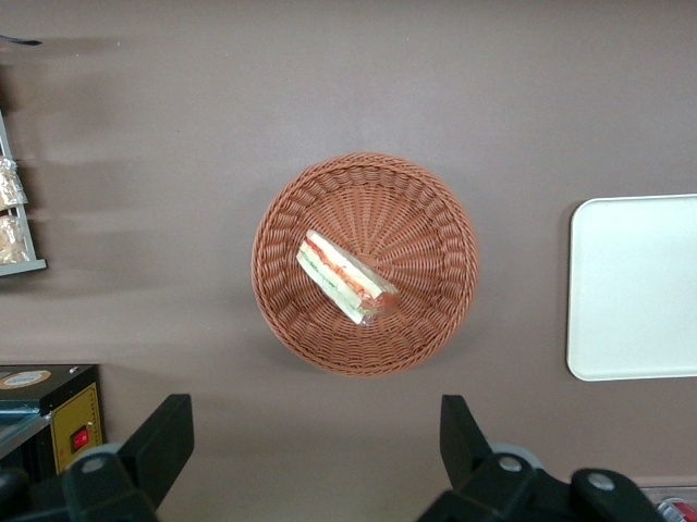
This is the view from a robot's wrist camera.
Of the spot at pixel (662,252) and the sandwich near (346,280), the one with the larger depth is the spot at pixel (662,252).
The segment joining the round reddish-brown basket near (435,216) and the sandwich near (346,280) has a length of 15.9 cm.
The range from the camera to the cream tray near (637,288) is 59.7 cm.
